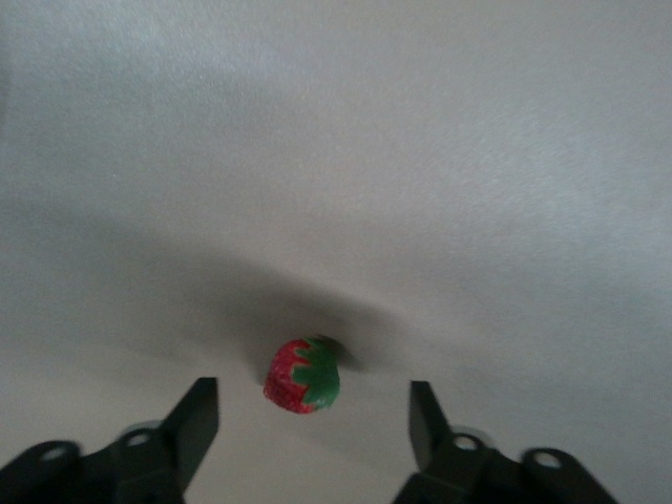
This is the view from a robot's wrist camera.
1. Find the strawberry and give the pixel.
303,375
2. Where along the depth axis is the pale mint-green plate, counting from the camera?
This photo doesn't show any pale mint-green plate.
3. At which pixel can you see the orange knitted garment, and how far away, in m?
I can't find the orange knitted garment in this picture.
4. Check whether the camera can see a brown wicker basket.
No
